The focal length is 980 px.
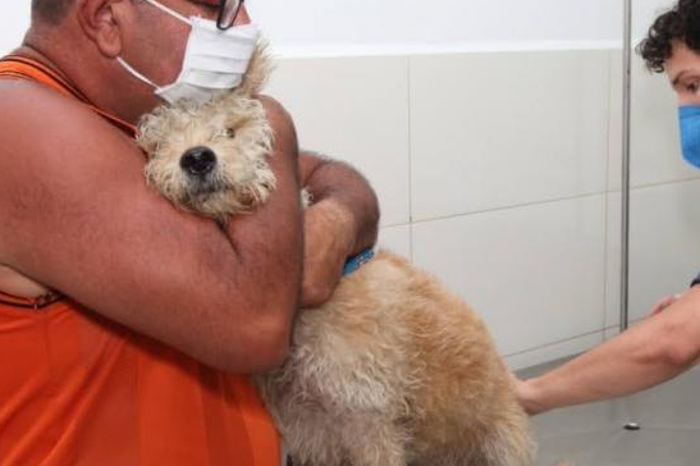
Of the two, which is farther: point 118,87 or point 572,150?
point 572,150

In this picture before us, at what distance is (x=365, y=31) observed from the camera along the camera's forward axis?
2065 millimetres

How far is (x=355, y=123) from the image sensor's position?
2050 mm

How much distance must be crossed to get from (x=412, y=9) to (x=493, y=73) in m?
0.27

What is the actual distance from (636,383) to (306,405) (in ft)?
1.63

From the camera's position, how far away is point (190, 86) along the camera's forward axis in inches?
44.6

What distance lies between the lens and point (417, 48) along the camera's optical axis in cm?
214

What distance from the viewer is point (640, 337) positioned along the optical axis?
1.42 meters

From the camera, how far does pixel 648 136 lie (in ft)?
8.72

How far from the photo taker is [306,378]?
1392 millimetres

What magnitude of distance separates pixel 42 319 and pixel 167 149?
0.23 meters

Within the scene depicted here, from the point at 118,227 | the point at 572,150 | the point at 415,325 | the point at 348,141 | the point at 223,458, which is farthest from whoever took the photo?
the point at 572,150

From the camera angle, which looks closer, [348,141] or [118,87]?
[118,87]

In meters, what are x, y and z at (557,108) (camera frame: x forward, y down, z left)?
(2.42, -0.31, -0.52)

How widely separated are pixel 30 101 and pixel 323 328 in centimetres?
53

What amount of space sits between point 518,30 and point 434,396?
114 cm

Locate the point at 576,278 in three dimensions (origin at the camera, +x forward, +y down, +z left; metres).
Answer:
(2.55, 0.12, -0.60)

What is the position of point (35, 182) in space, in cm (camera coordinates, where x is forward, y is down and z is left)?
(98, -5, 31)

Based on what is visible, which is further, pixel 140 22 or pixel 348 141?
pixel 348 141

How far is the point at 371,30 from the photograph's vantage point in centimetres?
207

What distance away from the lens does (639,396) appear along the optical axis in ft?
7.93

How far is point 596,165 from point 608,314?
420 mm

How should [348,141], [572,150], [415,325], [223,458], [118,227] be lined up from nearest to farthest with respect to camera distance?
[118,227]
[223,458]
[415,325]
[348,141]
[572,150]
